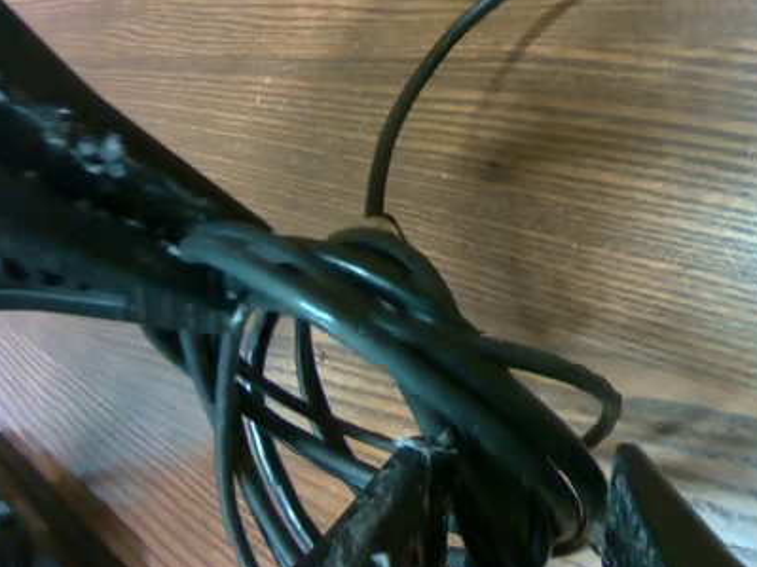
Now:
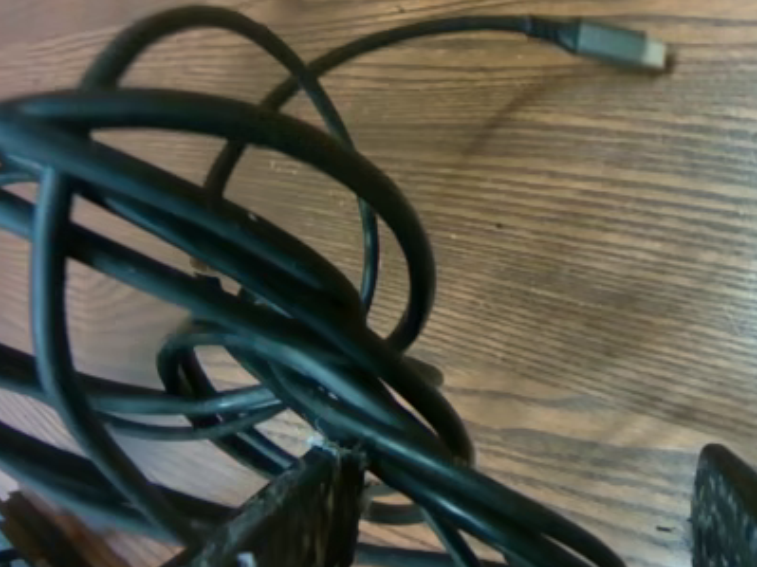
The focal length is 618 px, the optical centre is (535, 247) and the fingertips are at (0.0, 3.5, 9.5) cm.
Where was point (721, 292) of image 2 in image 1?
[724, 236]
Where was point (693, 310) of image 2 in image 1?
[693, 253]
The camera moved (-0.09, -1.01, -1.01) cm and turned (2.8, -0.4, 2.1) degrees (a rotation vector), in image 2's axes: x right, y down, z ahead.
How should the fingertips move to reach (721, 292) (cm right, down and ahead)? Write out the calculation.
Match in image 1: (724, 236)
Lens distortion: small
Without the rotation = (724, 236) rotated by (-2.8, 0.4, -2.1) degrees = (729, 259)
Disparity in y = 259 − 292 = -33 px
Pixels from centre = 259 − 247 = 12 px
Depth = (focal length × move down − pixels from centre × move ahead) / disparity = (618 × (-1.01) − 12 × (-1.01)) / (-33) = (-624.18 − (-12.12)) / (-33) = -612.06 / (-33) = 18.5 cm
Right of the camera = (x − centre x) × depth / focal length = (721 − 535) × 18.5 / 618 = 5.6 cm
Down from the camera = (y − centre y) × depth / focal length = (292 − 247) × 18.5 / 618 = 1.3 cm
From the fingertips = (right, down, depth) − fingertips = (5.6, 1.3, 18.5) − (0.0, 3.5, 9.5) = (5.6, -2.2, 9.0) cm
Between the fingers? no
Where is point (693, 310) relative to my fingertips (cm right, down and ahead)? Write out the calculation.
Match in image 1: (693, 253)
Lens distortion: small
Without the rotation = (693, 253) rotated by (-2.8, 0.4, -2.1) degrees = (699, 277)
Disparity in y = 277 − 310 = -33 px
Pixels from centre = 277 − 247 = 30 px
Depth = (focal length × move down − pixels from centre × move ahead) / disparity = (618 × (-1.01) − 30 × (-1.01)) / (-33) = (-624.18 − (-30.3)) / (-33) = -593.88 / (-33) = 18.0 cm
Right of the camera = (x − centre x) × depth / focal length = (693 − 535) × 18.0 / 618 = 4.6 cm
Down from the camera = (y − centre y) × depth / focal length = (310 − 247) × 18.0 / 618 = 1.8 cm
From the fingertips = (right, down, depth) − fingertips = (4.6, 1.8, 18.0) − (0.0, 3.5, 9.5) = (4.6, -1.7, 8.5) cm
Between the fingers? no
